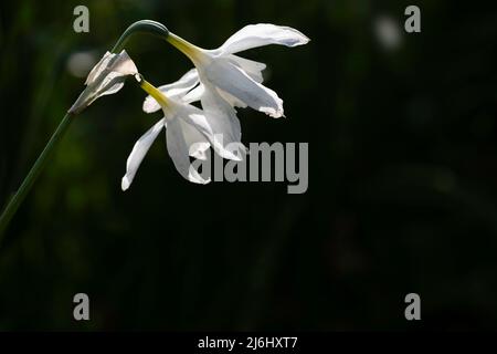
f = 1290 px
From this photo, how wide is the white daffodil flower at column 238, row 70 (cm)? Leave out the unit. Answer: 5.1
To pick up the curved green stem at column 140, row 29, how wide is it across (cm)? Leave out the unit. Answer: 0.5
I'm curious how wide the dried papery sheath is. I need it in cm. Leave out the unit. Answer: 1.3
How long would the white petal at column 262, row 38 be if I held it up to a ruler (cm)? Leave out the unit. Answer: 3.7
